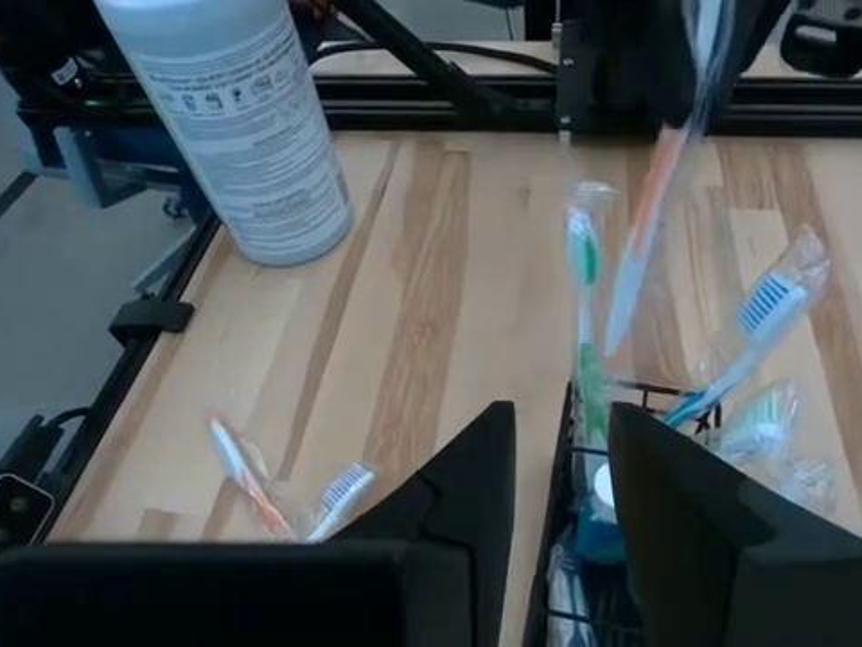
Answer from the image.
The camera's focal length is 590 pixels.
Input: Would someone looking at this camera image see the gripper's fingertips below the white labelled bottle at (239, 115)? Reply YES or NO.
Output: YES
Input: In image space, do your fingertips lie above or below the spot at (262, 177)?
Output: Below
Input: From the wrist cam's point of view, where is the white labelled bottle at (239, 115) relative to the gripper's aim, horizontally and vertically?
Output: Left: 7.4 inches and up: 2.0 inches
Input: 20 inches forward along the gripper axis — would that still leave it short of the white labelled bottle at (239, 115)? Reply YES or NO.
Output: NO
